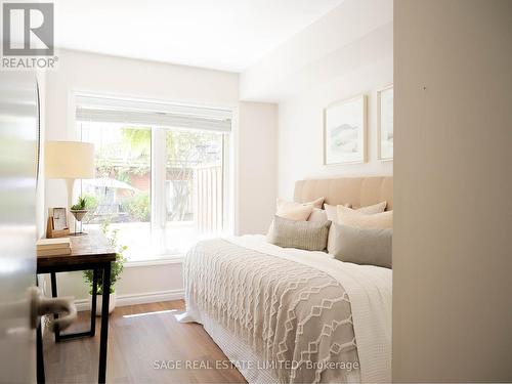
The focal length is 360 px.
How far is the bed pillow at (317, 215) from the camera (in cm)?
331.1
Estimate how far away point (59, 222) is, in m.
2.820
